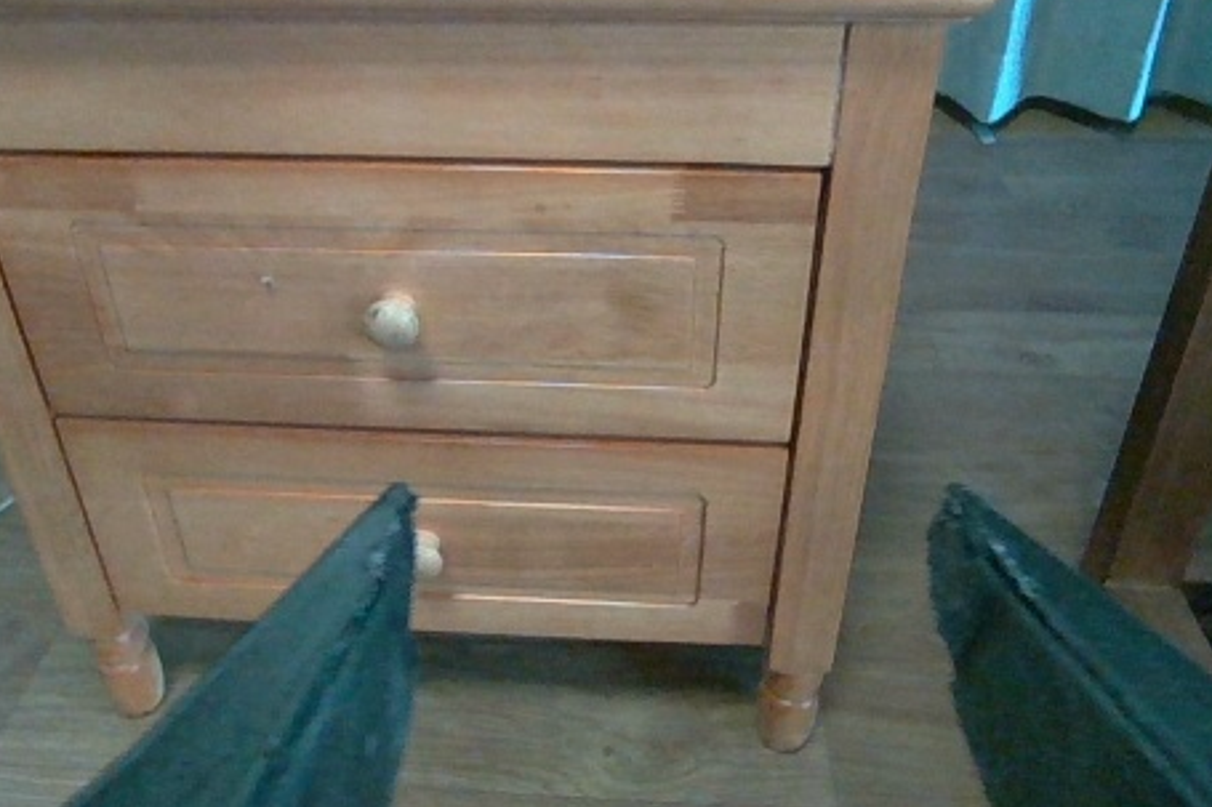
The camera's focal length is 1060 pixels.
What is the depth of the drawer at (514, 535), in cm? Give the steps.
Real size ≈ 36.8 cm
Edge pixels: (90, 518), (774, 546)
Apparent size = √((774 - 90)² + (546 - 518)²) = 685 px
Distance = focal length · real size / apparent size = 1060 · 36.8 / 685 = 56.9 cm
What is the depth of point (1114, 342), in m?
1.006
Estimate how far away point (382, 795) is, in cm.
9.2
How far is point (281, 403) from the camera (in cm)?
52.0
